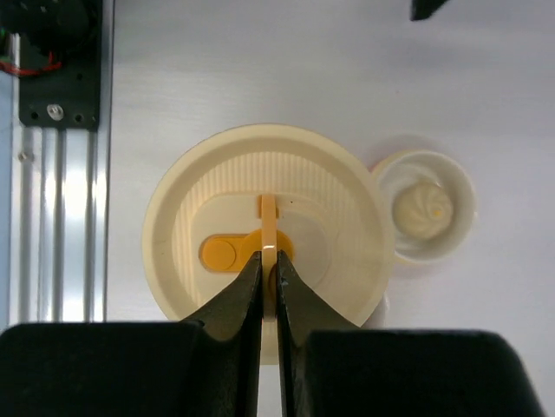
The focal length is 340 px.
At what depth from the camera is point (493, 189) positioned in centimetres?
39.1

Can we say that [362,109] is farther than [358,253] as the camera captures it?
Yes

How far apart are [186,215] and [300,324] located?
0.101 metres

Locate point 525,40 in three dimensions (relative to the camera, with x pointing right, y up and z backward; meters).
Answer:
(0.288, 0.198, -0.390)

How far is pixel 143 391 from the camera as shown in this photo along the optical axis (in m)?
0.030

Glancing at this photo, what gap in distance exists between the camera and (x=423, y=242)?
1.130 ft

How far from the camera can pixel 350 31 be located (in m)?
0.365

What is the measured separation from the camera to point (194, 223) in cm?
15.9

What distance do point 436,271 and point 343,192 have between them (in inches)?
11.33

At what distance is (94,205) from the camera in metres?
0.339

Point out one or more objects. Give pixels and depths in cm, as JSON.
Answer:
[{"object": "cream lid", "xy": [191, 216], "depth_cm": 16.1}, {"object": "ball", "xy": [422, 208], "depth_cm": 33.0}]

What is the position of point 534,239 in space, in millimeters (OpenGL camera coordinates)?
(306, -33, -399)

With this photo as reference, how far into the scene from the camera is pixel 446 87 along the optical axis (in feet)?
1.247

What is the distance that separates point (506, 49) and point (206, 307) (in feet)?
1.522

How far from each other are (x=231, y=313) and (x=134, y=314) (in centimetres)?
30.9

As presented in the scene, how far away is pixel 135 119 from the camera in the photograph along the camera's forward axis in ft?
1.123

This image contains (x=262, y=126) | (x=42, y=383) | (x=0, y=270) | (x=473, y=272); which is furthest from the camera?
(x=473, y=272)
